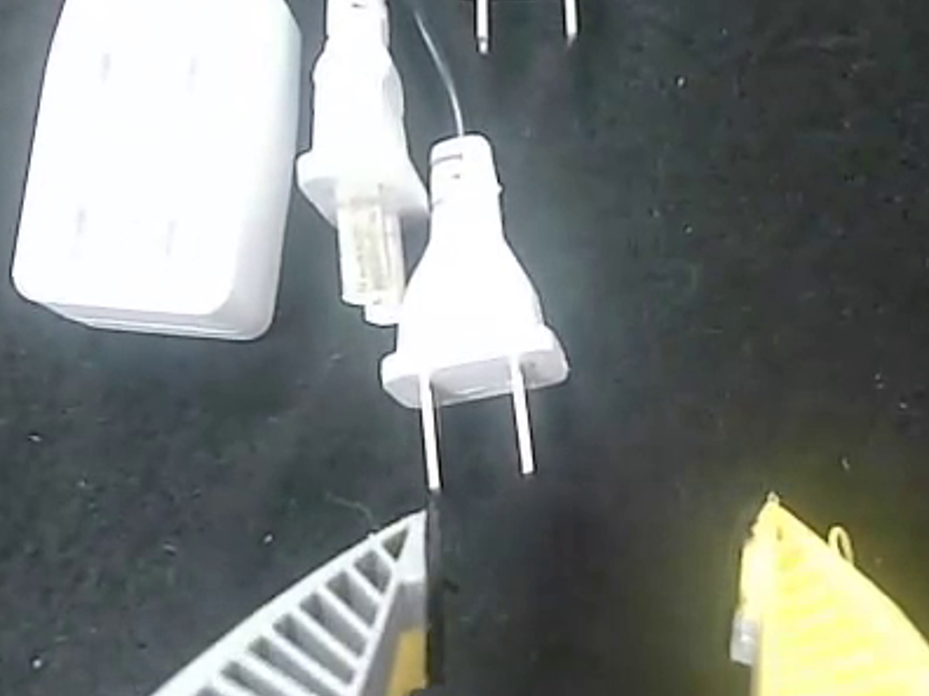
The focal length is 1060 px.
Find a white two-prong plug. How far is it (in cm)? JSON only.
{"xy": [475, 338], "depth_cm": 13.9}
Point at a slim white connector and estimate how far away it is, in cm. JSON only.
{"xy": [355, 174], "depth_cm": 13.8}
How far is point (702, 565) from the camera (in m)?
0.145
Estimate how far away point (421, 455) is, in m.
0.149
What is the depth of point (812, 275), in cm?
15.4
